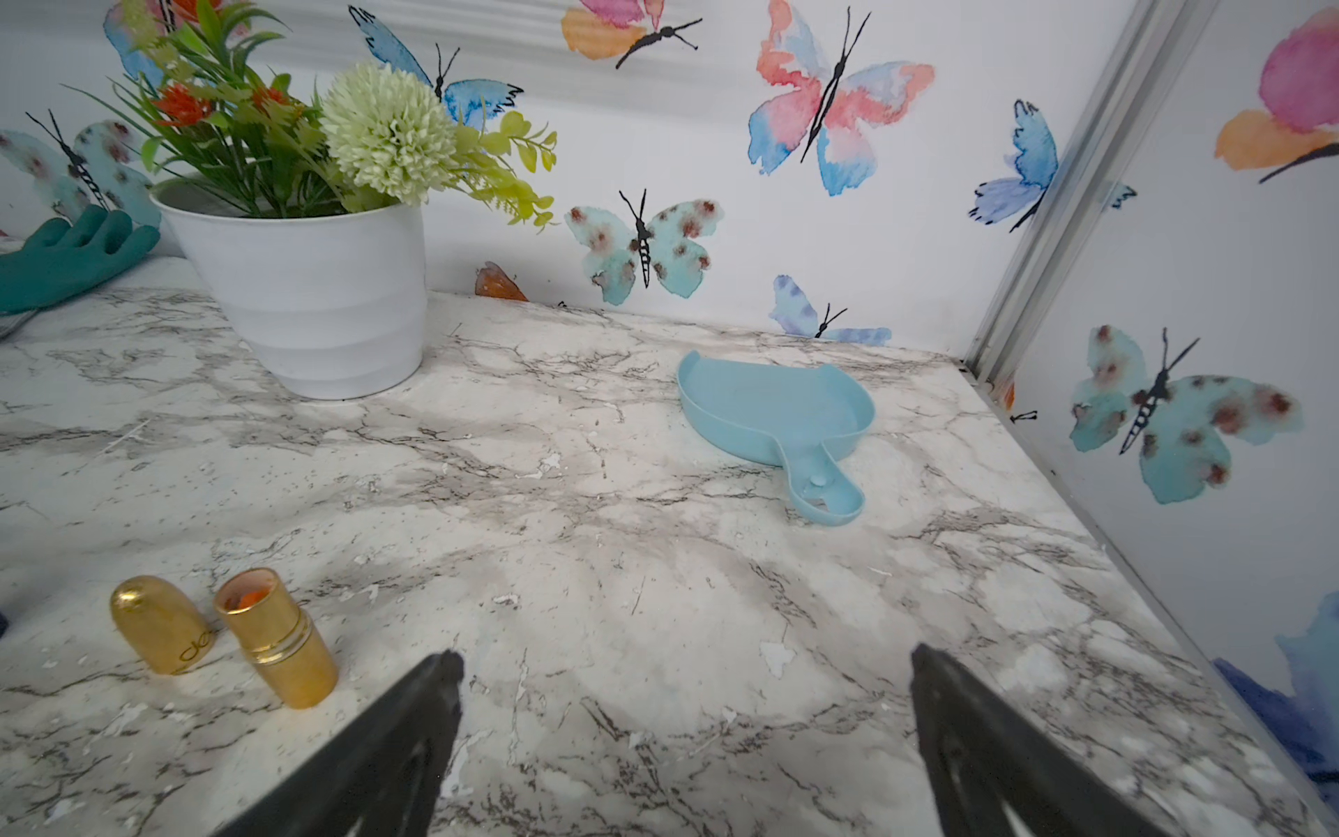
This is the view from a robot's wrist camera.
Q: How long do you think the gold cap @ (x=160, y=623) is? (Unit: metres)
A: 0.039m
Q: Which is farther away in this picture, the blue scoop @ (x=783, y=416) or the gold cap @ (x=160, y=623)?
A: the blue scoop
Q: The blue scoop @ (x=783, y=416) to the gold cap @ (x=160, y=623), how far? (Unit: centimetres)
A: 32.0cm
